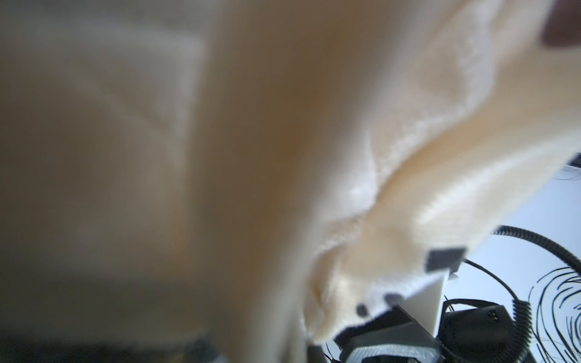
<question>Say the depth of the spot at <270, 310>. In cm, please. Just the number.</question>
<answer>9</answer>
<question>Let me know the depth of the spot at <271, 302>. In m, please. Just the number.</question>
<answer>0.09</answer>
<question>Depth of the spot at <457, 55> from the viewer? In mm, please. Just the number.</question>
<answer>45</answer>
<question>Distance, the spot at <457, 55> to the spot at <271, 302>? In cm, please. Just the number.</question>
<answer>10</answer>
